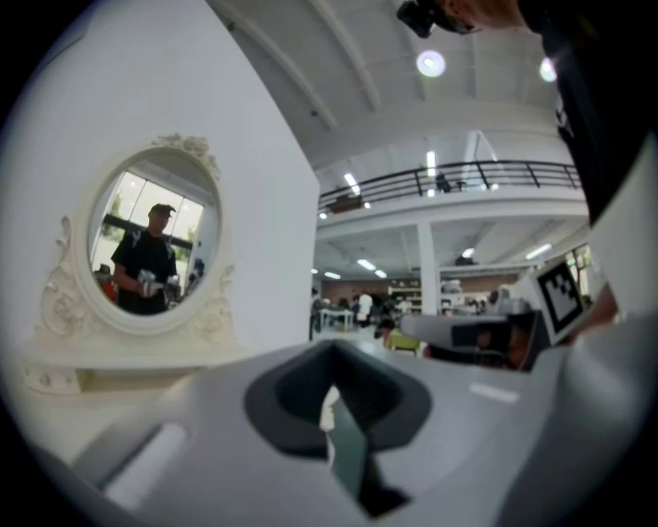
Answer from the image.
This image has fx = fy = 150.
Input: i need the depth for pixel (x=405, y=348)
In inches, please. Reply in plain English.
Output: Pixel (x=405, y=348) has a depth from the camera of 104.2 inches.
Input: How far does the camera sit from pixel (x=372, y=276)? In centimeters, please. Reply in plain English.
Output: Measured from the camera, pixel (x=372, y=276) is 632.7 centimeters away.
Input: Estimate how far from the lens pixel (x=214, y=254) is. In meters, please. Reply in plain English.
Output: From the lens, pixel (x=214, y=254) is about 0.493 meters away.
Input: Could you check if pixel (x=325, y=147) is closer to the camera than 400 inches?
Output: yes
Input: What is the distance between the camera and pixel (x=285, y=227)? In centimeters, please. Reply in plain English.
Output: Seen from the camera, pixel (x=285, y=227) lies at a depth of 86.9 centimeters.
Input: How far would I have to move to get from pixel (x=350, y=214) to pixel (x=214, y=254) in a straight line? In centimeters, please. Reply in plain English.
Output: The straight-line distance between pixel (x=350, y=214) and pixel (x=214, y=254) is 289.9 centimeters.
